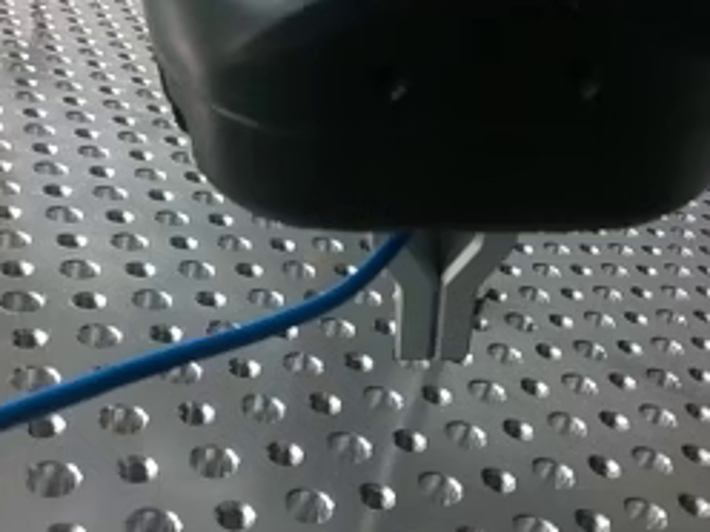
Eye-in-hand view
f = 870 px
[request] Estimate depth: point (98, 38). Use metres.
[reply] about 0.37 metres
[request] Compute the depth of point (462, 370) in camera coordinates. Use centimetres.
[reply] about 21 centimetres
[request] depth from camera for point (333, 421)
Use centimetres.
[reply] about 18 centimetres
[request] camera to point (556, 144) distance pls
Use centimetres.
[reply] about 9 centimetres
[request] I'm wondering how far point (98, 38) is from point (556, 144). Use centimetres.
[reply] about 32 centimetres
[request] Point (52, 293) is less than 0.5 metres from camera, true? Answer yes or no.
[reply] yes
